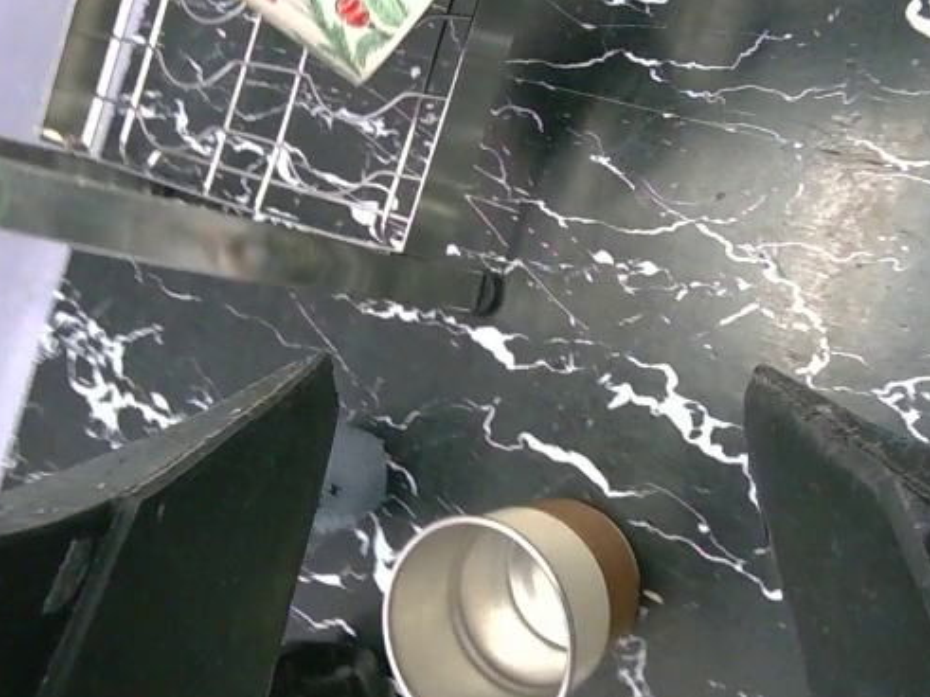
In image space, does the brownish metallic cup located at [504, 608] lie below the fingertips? yes
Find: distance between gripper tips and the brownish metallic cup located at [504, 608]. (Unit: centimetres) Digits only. 22.1
